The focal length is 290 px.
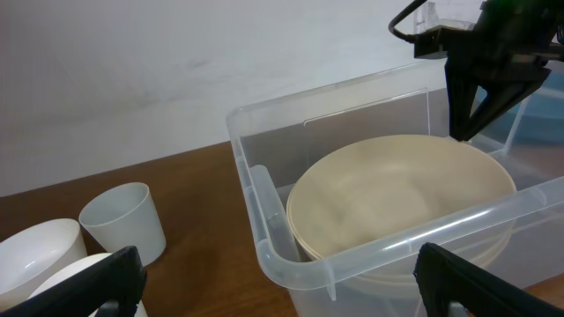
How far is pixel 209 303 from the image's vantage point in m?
0.281

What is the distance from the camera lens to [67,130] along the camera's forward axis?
547 millimetres

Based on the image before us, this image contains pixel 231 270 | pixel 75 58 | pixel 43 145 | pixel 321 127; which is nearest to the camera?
pixel 231 270

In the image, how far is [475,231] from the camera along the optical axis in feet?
0.501

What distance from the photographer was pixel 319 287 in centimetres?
14.5

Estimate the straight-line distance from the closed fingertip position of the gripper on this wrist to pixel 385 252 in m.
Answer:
0.077

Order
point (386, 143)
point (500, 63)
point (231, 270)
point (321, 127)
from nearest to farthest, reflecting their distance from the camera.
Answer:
point (500, 63), point (231, 270), point (386, 143), point (321, 127)

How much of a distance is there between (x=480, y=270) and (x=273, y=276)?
9.7cm

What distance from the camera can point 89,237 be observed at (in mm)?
406

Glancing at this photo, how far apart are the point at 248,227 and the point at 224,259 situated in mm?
54

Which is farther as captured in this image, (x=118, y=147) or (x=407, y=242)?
(x=118, y=147)

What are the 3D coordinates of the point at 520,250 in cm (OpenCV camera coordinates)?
(17.3, 6.7, 20.7)

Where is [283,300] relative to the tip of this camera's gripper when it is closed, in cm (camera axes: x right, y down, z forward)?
(0.1, 10.0, 17.4)

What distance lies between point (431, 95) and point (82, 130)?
24.43 inches

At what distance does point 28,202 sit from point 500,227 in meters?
0.720

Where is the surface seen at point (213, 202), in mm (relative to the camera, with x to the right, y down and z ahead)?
(-105, 65, 433)

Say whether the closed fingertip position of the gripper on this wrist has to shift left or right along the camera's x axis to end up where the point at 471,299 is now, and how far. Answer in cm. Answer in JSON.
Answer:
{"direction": "right", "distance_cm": 4.7}

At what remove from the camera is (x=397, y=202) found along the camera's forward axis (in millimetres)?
324

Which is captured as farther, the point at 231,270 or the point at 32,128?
the point at 32,128

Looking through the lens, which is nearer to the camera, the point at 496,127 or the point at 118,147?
the point at 496,127

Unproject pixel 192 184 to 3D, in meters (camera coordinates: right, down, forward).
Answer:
(-0.155, 0.043, 0.488)

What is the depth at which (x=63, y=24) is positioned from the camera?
47.2 centimetres

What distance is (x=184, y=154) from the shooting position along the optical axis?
596 millimetres

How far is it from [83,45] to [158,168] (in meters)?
0.249

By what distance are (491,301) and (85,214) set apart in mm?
372

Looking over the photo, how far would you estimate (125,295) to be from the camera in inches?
3.33

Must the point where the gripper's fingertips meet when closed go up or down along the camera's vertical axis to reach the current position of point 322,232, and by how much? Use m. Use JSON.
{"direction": "down", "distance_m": 0.041}
